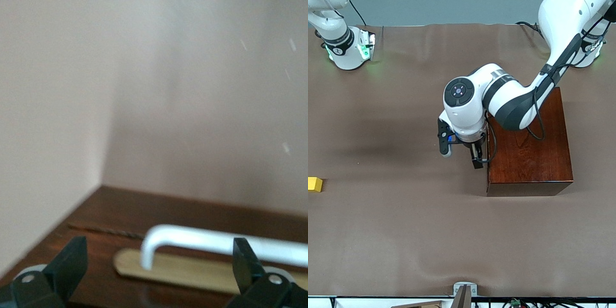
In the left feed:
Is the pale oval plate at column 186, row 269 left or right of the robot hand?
Hmm, right.
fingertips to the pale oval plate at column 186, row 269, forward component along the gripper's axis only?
I'd say 0.029 m.
